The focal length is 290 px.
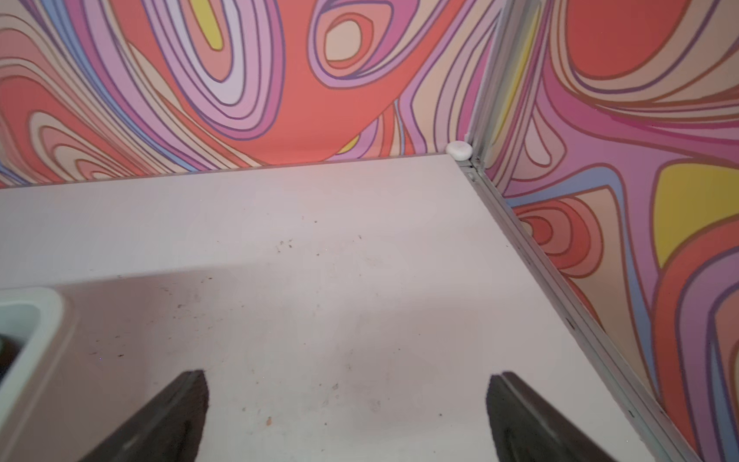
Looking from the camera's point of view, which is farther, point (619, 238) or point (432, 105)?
point (432, 105)

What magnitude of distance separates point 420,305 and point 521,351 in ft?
0.36

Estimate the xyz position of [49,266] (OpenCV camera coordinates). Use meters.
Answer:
(-0.409, 0.043, 0.349)

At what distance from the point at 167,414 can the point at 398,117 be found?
0.54 m

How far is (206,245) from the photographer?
387 millimetres

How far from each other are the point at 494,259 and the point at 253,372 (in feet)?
1.03

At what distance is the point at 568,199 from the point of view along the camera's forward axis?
15.43 inches

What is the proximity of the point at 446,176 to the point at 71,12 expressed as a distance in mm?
592

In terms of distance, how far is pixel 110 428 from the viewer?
244mm

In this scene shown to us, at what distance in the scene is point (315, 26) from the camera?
1.420 ft

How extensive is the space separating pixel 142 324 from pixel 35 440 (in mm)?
178

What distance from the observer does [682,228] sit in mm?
273

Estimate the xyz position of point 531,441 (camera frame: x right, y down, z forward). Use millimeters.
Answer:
(37, 45, 71)

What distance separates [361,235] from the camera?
41.4 cm

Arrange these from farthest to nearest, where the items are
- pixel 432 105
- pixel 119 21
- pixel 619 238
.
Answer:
pixel 432 105 → pixel 119 21 → pixel 619 238

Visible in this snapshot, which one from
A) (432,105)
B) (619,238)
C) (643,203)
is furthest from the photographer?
(432,105)

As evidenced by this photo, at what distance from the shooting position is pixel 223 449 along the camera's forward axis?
0.24 metres

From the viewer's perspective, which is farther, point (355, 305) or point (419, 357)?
point (355, 305)

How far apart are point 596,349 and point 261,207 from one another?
0.46 m

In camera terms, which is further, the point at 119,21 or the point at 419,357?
the point at 119,21

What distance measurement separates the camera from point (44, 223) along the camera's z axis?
0.40 meters

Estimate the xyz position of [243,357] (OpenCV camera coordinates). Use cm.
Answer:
(-12.8, 11.9, 29.2)

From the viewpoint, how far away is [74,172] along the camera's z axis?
0.50 metres
